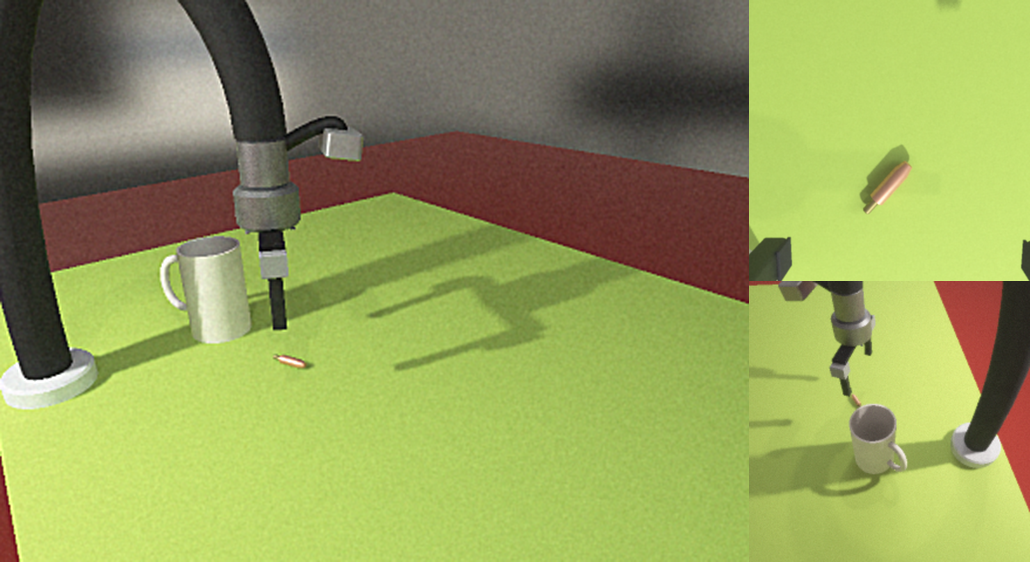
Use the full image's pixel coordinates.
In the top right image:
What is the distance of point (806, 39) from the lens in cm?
22.0

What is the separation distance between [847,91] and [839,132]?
0.086 ft

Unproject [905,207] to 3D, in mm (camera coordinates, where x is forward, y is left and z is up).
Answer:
(236, -11, -44)

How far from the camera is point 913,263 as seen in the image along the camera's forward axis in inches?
9.53

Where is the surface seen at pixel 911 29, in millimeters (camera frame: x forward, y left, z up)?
(217, -13, 67)

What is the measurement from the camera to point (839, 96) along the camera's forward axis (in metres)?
0.225

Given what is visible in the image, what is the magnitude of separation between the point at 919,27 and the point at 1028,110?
85 mm

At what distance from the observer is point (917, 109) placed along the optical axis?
225mm

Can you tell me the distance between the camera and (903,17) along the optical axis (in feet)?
0.709

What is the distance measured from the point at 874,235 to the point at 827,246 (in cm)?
3.3

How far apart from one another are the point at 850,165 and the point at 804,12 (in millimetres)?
97

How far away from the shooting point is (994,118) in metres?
0.224

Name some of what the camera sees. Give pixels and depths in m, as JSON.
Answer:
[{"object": "plug", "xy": [888, 186], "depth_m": 0.223}]

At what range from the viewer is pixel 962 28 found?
216 mm

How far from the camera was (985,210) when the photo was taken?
234 mm
